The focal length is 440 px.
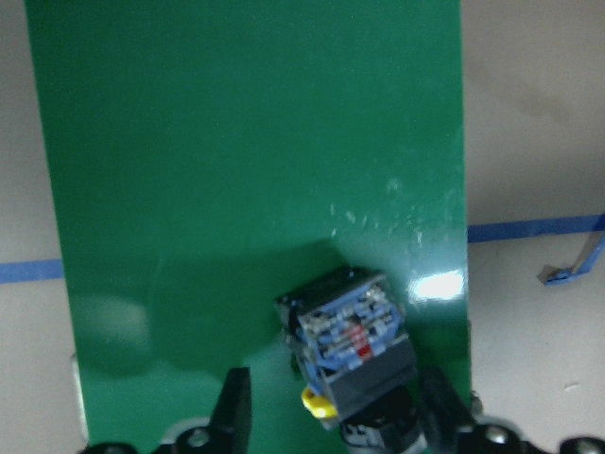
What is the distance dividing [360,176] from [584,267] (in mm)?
188

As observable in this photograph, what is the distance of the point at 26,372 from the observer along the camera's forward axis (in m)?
0.224

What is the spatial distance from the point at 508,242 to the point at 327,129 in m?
0.155

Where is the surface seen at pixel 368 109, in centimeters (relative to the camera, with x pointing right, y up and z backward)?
(2.2, 4.3, -15.9)

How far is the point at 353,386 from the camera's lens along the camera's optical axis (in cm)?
15.0

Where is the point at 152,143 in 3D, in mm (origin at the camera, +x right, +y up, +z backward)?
(-52, 28, -149)

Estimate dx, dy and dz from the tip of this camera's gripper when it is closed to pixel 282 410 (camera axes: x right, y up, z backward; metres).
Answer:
(-0.021, -0.012, -0.008)

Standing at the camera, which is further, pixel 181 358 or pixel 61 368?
pixel 61 368

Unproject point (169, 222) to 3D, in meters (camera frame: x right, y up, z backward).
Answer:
(-0.048, 0.001, -0.153)

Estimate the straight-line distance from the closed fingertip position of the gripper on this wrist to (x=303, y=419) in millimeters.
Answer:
23

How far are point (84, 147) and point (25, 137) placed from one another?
0.303ft

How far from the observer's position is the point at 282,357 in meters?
0.166

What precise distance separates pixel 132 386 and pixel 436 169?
0.138m

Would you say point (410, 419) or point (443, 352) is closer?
point (410, 419)

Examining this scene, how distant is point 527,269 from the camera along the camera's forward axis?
261 mm

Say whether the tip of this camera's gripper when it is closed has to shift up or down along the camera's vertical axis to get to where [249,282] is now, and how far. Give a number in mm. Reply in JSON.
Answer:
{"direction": "up", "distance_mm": 38}

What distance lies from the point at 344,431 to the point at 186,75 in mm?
137

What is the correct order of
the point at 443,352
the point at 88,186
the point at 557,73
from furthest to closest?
the point at 557,73 > the point at 443,352 > the point at 88,186

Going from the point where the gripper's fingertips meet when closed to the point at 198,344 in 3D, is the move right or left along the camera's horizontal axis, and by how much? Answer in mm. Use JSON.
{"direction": "left", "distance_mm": 51}

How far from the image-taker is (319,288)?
0.158 meters

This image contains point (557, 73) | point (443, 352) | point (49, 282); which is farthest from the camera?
point (557, 73)

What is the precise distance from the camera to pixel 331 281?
0.161 meters

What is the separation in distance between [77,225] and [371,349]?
108 mm

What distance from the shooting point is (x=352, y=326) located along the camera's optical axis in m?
0.149

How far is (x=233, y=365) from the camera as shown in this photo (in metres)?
0.163

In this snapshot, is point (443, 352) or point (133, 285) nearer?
point (133, 285)

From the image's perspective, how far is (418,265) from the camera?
170 mm
